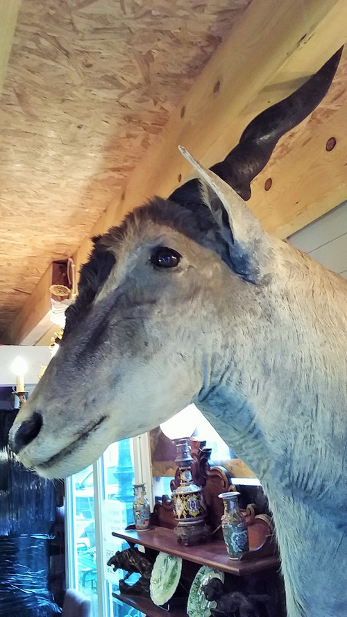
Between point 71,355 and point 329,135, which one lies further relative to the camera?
point 329,135

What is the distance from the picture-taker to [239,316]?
2.19ft

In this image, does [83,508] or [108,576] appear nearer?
[108,576]

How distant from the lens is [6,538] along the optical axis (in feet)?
12.1

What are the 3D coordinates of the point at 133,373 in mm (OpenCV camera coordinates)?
(-53, 85, 634)

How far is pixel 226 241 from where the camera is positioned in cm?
69

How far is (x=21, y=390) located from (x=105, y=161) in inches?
42.9

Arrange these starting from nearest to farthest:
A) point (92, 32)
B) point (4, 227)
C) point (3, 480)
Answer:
point (92, 32) → point (4, 227) → point (3, 480)

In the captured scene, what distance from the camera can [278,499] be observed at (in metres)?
0.70

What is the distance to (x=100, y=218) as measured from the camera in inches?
79.4

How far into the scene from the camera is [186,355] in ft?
2.14

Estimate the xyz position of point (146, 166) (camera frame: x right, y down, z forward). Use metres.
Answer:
(-0.09, -0.46, 1.55)

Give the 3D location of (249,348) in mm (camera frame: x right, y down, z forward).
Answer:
(105, 56, 663)

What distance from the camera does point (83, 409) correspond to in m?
0.62

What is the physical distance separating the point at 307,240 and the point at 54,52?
2.44 ft

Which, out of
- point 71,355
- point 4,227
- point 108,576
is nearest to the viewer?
point 71,355

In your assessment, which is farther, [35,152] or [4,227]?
[4,227]

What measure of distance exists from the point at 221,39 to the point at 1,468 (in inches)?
145

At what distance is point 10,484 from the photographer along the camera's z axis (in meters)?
3.84

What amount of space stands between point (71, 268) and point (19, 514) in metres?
2.33

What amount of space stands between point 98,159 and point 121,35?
543 millimetres

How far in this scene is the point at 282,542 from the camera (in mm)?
730

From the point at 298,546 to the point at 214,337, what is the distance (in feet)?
1.10
